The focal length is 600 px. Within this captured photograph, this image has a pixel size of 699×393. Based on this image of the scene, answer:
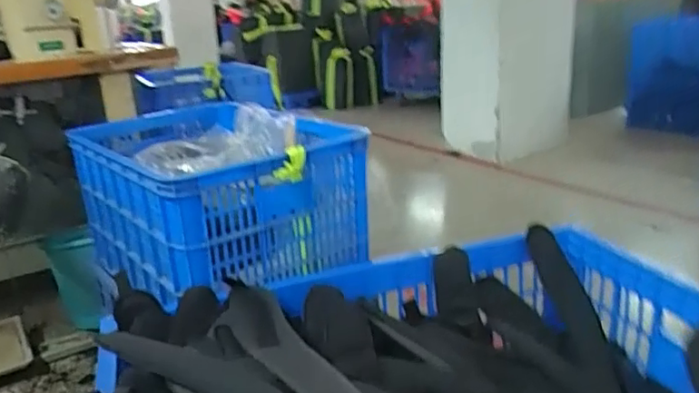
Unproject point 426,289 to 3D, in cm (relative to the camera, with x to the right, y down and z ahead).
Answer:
(13.2, 16.1, 103.5)

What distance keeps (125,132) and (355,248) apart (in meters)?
0.628

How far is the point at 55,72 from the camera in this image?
134.0 centimetres

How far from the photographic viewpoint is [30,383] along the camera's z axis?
1429 millimetres

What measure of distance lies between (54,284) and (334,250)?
0.946 metres

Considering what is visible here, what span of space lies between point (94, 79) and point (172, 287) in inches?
24.01

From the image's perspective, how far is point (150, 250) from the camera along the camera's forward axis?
104.2 centimetres

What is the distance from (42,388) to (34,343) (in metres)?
0.141

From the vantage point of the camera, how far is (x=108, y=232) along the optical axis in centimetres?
125.7

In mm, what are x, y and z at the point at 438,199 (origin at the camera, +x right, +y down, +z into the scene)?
(433, 13, 2952)

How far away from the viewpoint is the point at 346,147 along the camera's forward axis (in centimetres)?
108.8

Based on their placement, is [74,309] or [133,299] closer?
[133,299]

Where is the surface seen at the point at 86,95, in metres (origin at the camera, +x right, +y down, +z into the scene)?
(-0.638, -0.244, 1.424)

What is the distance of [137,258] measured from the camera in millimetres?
1108

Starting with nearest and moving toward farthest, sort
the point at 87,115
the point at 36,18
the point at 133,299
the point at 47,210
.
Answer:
the point at 133,299, the point at 36,18, the point at 87,115, the point at 47,210

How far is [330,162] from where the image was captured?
43.08 inches

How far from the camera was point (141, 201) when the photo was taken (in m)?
1.010

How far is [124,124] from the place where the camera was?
141.8 cm

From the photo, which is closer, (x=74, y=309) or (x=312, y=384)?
(x=312, y=384)

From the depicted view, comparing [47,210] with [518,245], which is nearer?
[518,245]

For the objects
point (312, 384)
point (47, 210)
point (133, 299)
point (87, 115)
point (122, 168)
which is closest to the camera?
point (312, 384)

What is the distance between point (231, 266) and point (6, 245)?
0.971 meters

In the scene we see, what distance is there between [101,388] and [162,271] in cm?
38.5
